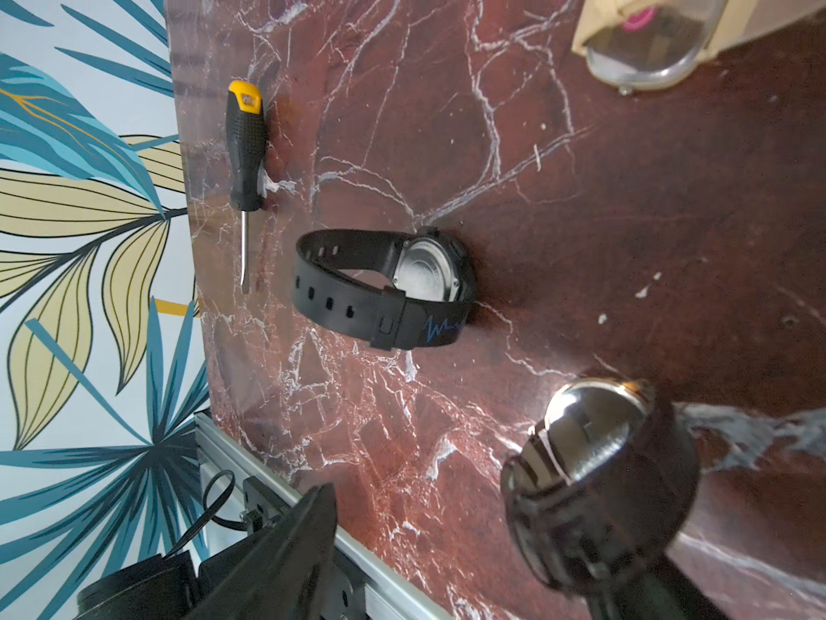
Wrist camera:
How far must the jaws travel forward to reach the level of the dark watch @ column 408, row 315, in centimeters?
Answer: 4.6 centimeters.
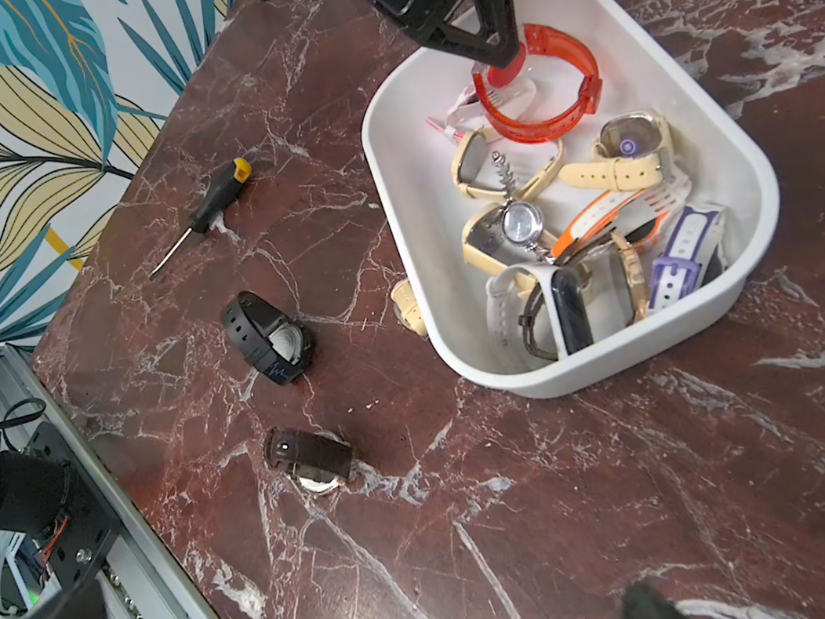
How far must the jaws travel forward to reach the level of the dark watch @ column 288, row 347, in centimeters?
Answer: 29.5 centimeters.
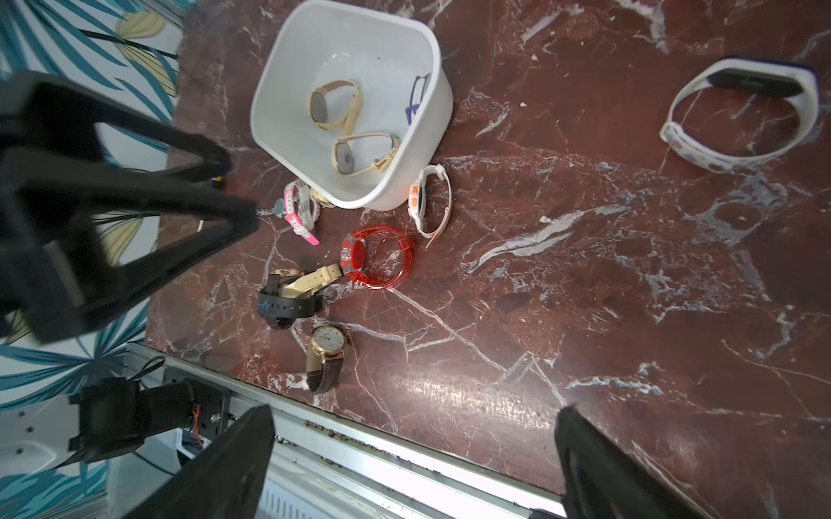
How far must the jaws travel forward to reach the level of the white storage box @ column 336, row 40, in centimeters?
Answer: 38.3 centimeters.
